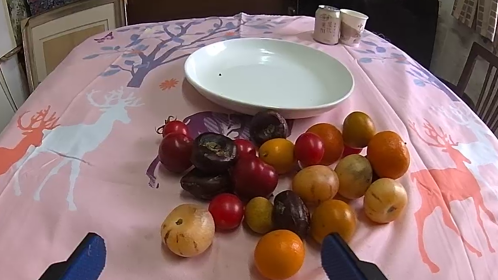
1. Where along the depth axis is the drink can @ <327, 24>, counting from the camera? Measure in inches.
20.4 in.
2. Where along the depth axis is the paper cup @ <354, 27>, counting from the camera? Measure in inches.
19.9 in.
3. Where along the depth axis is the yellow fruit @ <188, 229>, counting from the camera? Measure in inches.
7.3 in.
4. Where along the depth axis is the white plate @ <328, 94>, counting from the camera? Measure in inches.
14.1 in.
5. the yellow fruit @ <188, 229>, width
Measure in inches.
1.6 in.
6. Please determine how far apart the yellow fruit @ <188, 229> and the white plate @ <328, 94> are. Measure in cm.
29.7 cm.
